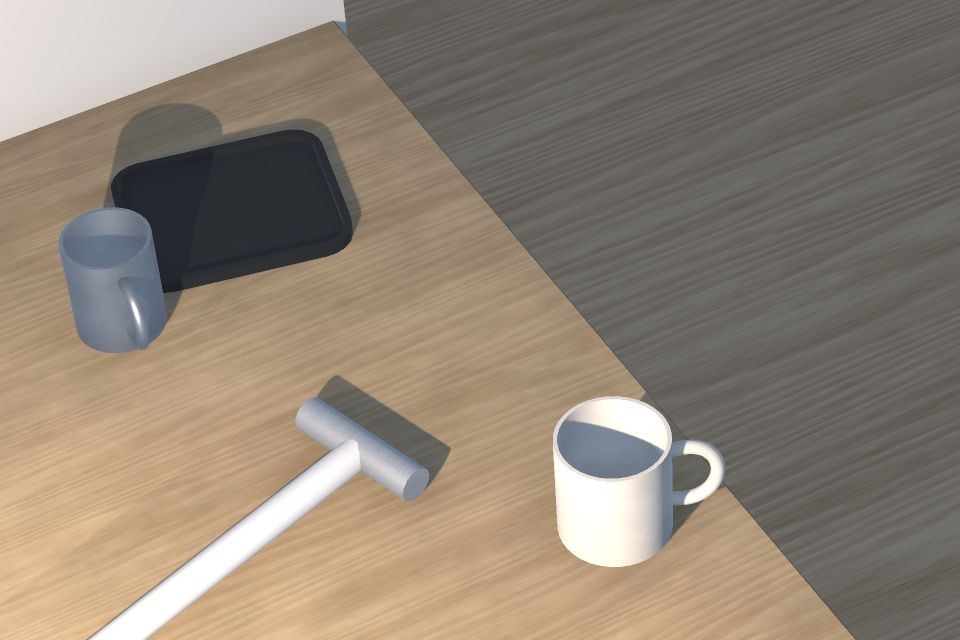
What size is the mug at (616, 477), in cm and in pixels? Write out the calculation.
Actual size ≈ 11.2 cm
Edge pixels: (561, 537), (667, 422)
Size in the image = √((667 - 561)² + (537 - 422)²) = 156 px
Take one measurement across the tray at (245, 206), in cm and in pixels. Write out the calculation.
Actual size ≈ 15.2 cm
Edge pixels: (151, 228), (338, 185)
Size in the image = √((338 - 151)² + (228 - 185)²) = 192 px
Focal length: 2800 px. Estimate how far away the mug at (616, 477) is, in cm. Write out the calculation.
Distance from the camera = focal length · actual size / size in the image = 2800 · 11.2 / 156 = 201.0 cm
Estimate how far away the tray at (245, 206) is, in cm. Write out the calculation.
Distance from the camera = focal length · actual size / size in the image = 2800 · 15.2 / 192 = 221.7 cm
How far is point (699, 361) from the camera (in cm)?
326.5
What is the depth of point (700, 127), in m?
3.573
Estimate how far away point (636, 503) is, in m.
1.897
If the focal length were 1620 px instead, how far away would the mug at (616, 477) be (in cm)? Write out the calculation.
Distance from the camera = focal length · actual size / size in the image = 1620 · 11.2 / 156 = 116.3 cm
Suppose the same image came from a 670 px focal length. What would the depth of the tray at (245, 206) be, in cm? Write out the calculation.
Distance from the camera = focal length · actual size / size in the image = 670 · 15.2 / 192 = 53.0 cm
